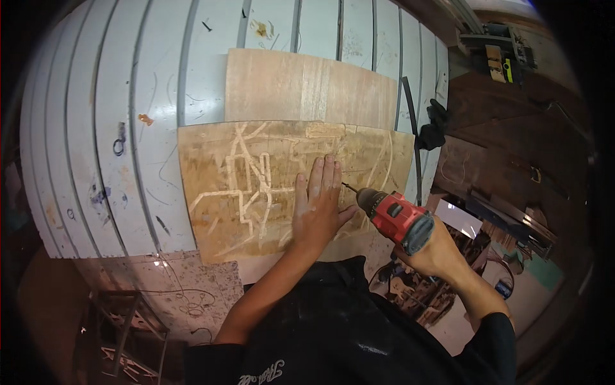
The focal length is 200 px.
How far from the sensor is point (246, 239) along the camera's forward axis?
0.361 meters

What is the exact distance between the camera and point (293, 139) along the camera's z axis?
0.314 metres

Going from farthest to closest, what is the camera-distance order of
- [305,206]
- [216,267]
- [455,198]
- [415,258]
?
[455,198] → [216,267] → [305,206] → [415,258]

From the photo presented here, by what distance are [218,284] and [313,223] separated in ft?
4.725

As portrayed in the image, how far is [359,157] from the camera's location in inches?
15.04

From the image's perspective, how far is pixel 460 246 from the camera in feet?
5.682

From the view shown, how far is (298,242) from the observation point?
0.374m

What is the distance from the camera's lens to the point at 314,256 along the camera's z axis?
36.8 centimetres

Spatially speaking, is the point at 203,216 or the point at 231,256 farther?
the point at 231,256

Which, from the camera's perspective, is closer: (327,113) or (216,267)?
(327,113)

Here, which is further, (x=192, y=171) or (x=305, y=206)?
(x=305, y=206)

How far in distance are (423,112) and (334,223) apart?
0.473 m

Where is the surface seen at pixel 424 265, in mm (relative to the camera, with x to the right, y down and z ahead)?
(174, 90, 226)

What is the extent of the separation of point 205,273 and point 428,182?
5.157 feet

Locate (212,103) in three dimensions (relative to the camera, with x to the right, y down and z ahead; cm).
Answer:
(-15.5, -17.3, 29.4)

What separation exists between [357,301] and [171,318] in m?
2.011

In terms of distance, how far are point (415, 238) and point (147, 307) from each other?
6.956 feet

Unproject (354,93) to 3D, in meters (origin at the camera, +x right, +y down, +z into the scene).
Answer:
(0.106, -0.211, 0.335)

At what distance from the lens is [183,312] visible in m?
1.409

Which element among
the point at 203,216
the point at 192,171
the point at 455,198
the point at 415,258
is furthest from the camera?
the point at 455,198

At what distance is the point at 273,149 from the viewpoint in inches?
12.16

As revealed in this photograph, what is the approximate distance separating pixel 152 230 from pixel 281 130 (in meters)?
0.344

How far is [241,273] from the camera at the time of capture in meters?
0.421
